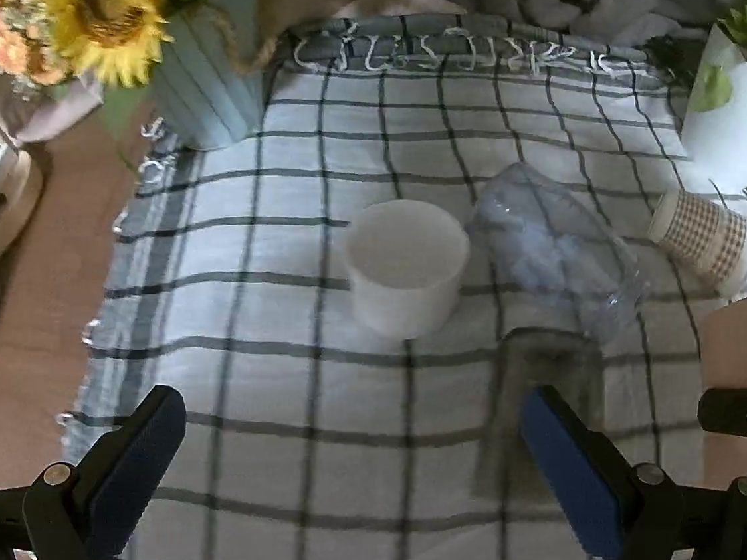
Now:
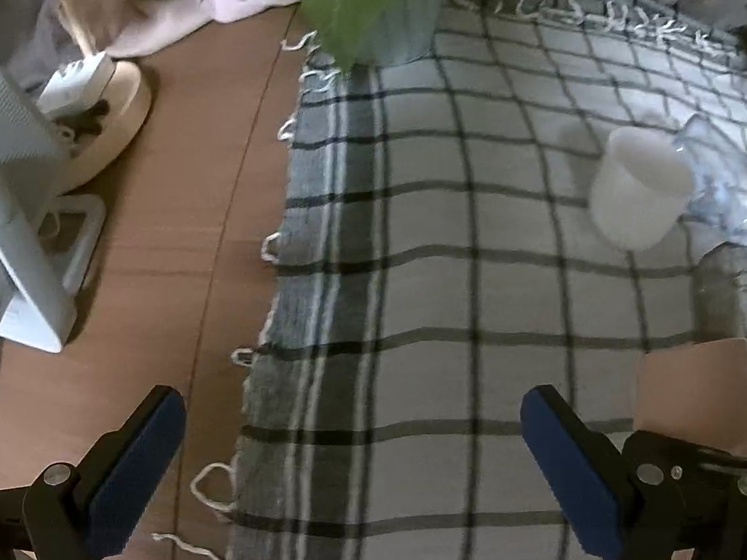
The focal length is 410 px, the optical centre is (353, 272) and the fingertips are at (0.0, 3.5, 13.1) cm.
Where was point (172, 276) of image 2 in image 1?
[40, 348]
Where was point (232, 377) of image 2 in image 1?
[59, 434]
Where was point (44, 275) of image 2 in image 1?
out of view
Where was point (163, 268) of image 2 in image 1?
[30, 343]
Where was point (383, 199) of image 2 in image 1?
[168, 292]
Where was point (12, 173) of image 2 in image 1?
out of view
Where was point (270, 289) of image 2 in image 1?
[85, 367]
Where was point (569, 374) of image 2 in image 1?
[306, 467]
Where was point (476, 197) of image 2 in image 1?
[245, 288]
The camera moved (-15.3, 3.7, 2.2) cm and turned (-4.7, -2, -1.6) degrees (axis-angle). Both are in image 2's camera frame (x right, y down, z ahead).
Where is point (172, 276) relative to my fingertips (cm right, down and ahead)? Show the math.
Same point in image 1: (40, 348)
Lens distortion: too large to triangulate
Estimated depth ~ 27.6 cm
Right of the camera ~ -13.1 cm
Down from the camera ~ 0.3 cm
From the fingertips = (right, down, depth) - fingertips = (-13.1, 0.3, 27.6) - (0.0, 3.5, 13.1) = (-13.1, -3.2, 14.5) cm
Would the fingertips close on that exact spot? no
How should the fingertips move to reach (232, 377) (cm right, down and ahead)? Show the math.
Same point in image 1: (59, 434)
Lens distortion: too large to triangulate
Estimated depth ~ 24.0 cm
Right of the camera ~ -7.5 cm
Down from the camera ~ 6.5 cm
From the fingertips = (right, down, depth) - fingertips = (-7.5, 6.5, 24.0) - (0.0, 3.5, 13.1) = (-7.5, 3.0, 10.9) cm
Would the fingertips close on that exact spot? no
